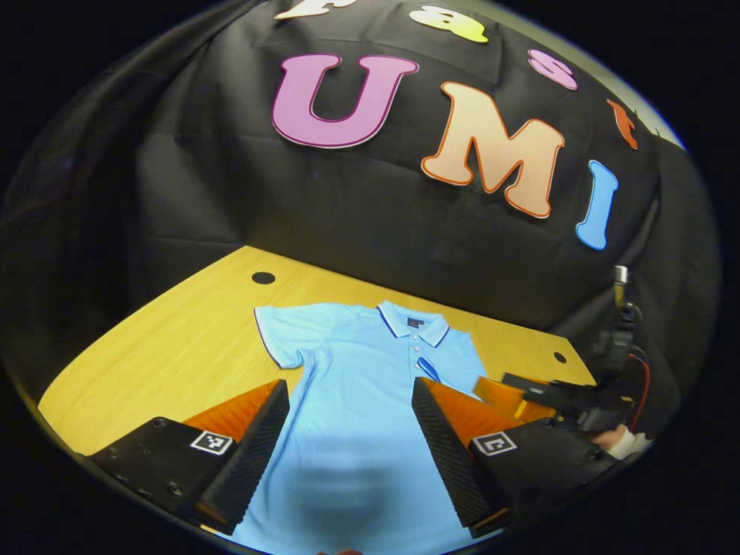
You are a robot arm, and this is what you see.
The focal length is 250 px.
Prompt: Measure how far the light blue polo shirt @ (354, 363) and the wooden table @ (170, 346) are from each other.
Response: Around 0.282 metres

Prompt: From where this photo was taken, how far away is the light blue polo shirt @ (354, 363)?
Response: Around 0.350 metres

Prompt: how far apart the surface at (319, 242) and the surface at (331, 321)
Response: Around 0.243 metres

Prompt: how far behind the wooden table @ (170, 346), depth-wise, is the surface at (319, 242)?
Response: Around 0.323 metres

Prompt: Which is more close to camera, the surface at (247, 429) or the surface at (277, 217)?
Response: The surface at (247, 429)

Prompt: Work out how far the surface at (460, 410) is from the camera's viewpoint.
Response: Around 0.104 metres

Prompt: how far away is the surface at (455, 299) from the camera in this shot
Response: Around 0.617 metres

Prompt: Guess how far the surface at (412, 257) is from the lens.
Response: Around 0.575 metres

